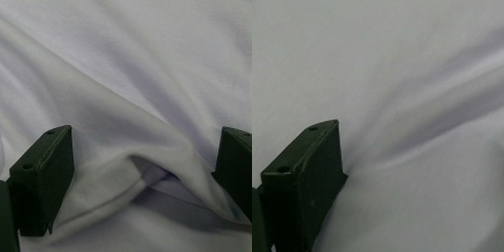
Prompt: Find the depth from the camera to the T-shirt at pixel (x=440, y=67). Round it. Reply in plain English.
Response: Around 13 cm.

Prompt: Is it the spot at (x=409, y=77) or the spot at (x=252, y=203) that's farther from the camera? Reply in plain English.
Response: That's the spot at (x=409, y=77).

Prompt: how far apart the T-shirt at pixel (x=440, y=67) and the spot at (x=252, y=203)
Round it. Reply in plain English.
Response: Roughly 10 cm.

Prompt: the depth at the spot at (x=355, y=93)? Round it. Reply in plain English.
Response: About 13 cm.

